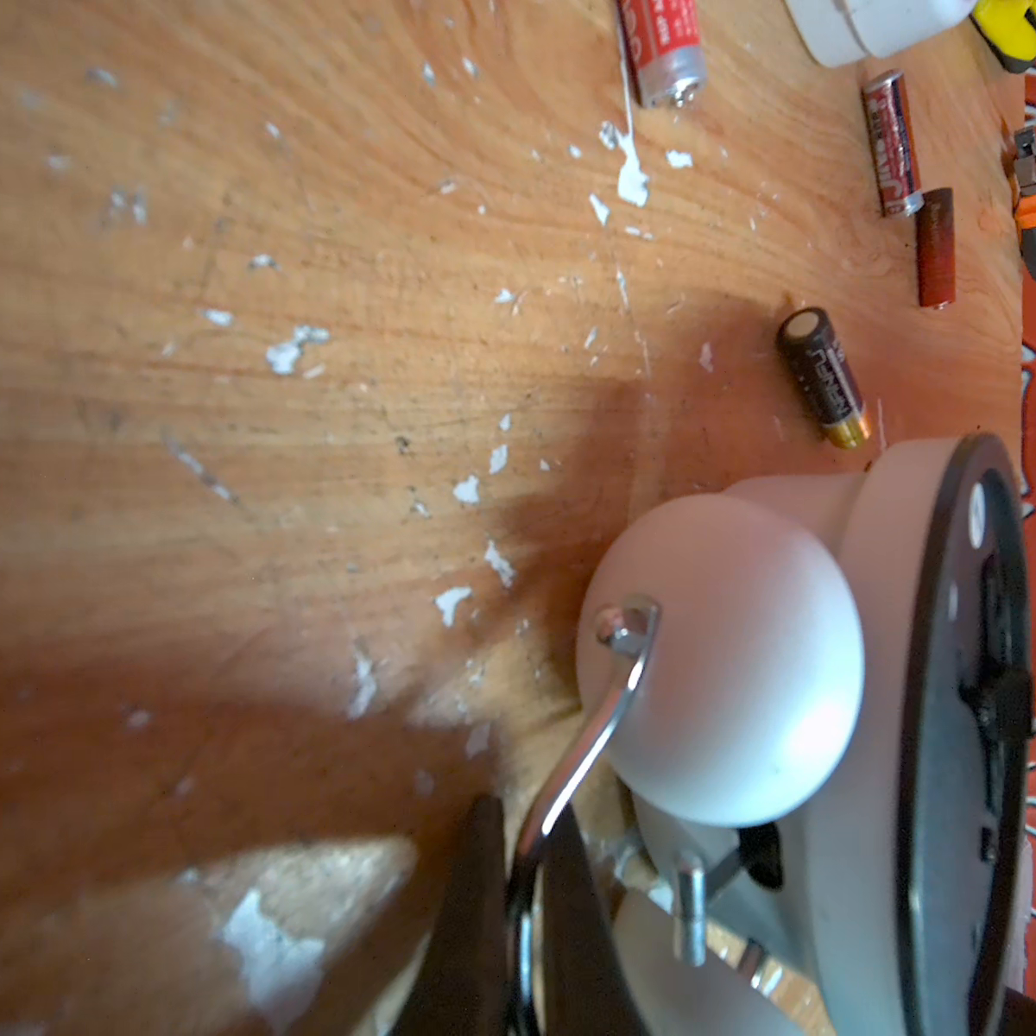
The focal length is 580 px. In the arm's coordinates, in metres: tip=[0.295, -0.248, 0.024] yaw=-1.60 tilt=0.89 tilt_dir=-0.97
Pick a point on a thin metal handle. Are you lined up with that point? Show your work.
Thin metal handle: at (628, 628)
Spot straight below the gripper: (504, 810)
Offset right in the image ~ 0.006 m
Offset up in the image ~ 0.031 m
Image right, in the arm's axes = (cos(yaw), sin(yaw)) = (cos(-1.60), sin(-1.60)) = (-0.029, -1.000)
Image up, in the arm's axes = (-sin(yaw), cos(yaw)) = (1.000, -0.029)
Move = offset right * image right + offset up * image up = 0.006 * (-0.029, -1.000) + 0.031 * (1.000, -0.029) = (0.031, -0.007) m
Goal = tip + move = (0.295, -0.248) + (0.031, -0.007) = (0.326, -0.255) m
Distance to move = sqrt(0.031**2 + (-0.007)**2) = 0.032 m
Lined up (within 0.02 m)? 0.032 >= 0.02, so no
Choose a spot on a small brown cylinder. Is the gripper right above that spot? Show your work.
Small brown cylinder: at (938, 249)
Spot straight below the gripper: (504, 810)
Offset right in the image ~ 0.252 m
Offset up in the image ~ 0.157 m
Image right, in the arm's axes = (cos(yaw), sin(yaw)) = (cos(-1.60), sin(-1.60)) = (-0.029, -1.000)
Image up, in the arm's axes = (-sin(yaw), cos(yaw)) = (1.000, -0.029)
Move = offset right * image right + offset up * image up = 0.252 * (-0.029, -1.000) + 0.157 * (1.000, -0.029) = (0.150, -0.257) m
Goal = tip + move = (0.295, -0.248) + (0.150, -0.257) = (0.445, -0.505) m
Distance to move = sqrt(0.150**2 + (-0.257)**2) = 0.298 m
Lined up (within 0.02 m)? 0.298 >= 0.02, so no
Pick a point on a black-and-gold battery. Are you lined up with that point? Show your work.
Black-and-gold battery: at (806, 339)
Spot straight below the gripper: (504, 810)
Offset right in the image ~ 0.103 m
Offset up in the image ~ 0.093 m
Image right, in the arm's axes = (cos(yaw), sin(yaw)) = (cos(-1.60), sin(-1.60)) = (-0.029, -1.000)
Image up, in the arm's axes = (-sin(yaw), cos(yaw)) = (1.000, -0.029)
Move = offset right * image right + offset up * image up = 0.103 * (-0.029, -1.000) + 0.093 * (1.000, -0.029) = (0.090, -0.106) m
Goal = tip + move = (0.295, -0.248) + (0.090, -0.106) = (0.385, -0.354) m
Distance to move = sqrt(0.090**2 + (-0.106)**2) = 0.139 m
Lined up (within 0.02 m)? 0.139 >= 0.02, so no
